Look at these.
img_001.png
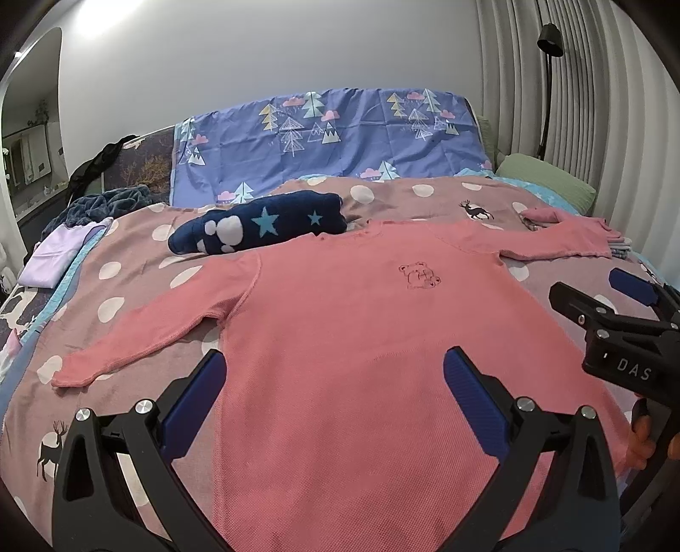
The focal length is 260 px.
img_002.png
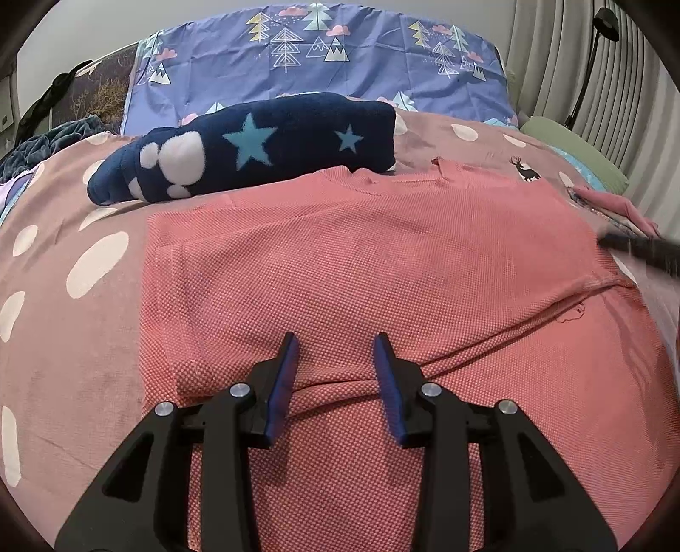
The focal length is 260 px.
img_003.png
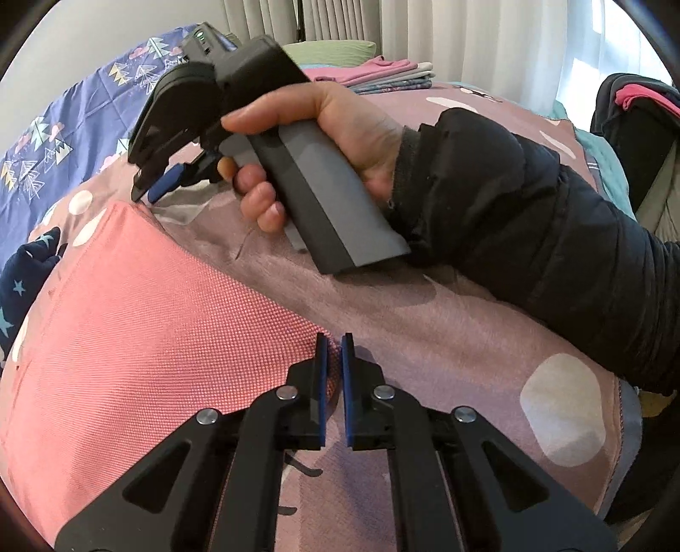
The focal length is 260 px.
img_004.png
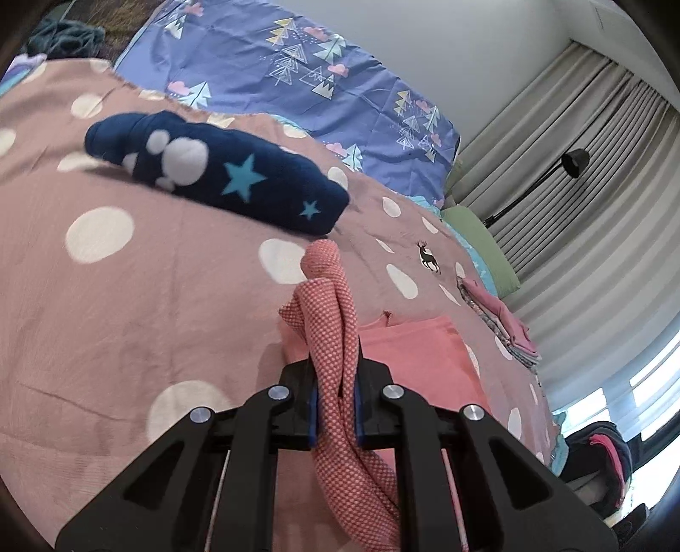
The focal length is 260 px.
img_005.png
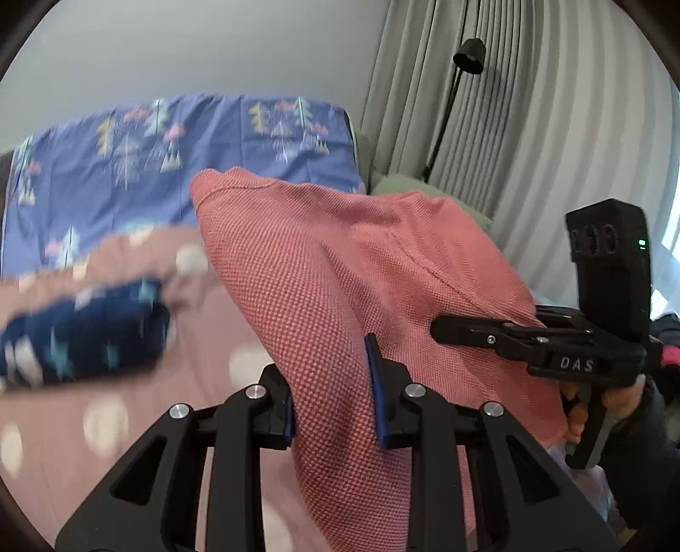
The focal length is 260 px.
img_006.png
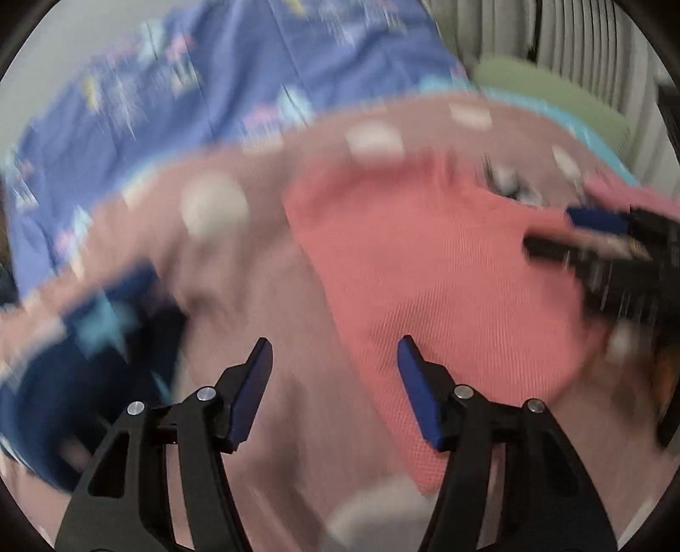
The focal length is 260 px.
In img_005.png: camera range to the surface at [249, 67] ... 829 millimeters
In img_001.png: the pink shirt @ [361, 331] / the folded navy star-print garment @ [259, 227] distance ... 314 millimeters
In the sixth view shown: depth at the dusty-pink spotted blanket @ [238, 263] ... 236 millimeters
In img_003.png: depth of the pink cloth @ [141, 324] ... 121 millimeters
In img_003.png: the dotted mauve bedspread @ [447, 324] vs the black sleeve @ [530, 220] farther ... The dotted mauve bedspread
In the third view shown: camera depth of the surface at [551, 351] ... 103 millimeters
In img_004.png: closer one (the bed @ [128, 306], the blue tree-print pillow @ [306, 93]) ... The bed
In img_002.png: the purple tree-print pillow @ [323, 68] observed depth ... 646 millimeters
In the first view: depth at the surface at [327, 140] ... 1012 millimeters
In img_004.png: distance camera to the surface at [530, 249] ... 1053 millimeters
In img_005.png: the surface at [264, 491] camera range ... 161 millimeters
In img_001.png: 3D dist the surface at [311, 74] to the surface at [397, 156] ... 631 millimeters
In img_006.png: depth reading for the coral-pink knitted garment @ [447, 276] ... 154 millimeters
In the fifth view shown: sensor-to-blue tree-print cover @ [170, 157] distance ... 673 millimeters
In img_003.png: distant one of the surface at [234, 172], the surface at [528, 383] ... The surface at [234, 172]
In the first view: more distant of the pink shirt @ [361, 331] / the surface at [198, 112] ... The surface at [198, 112]
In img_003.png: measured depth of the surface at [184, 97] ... 97 millimeters
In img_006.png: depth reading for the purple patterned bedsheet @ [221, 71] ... 434 millimeters
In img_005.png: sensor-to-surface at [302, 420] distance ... 73 millimeters
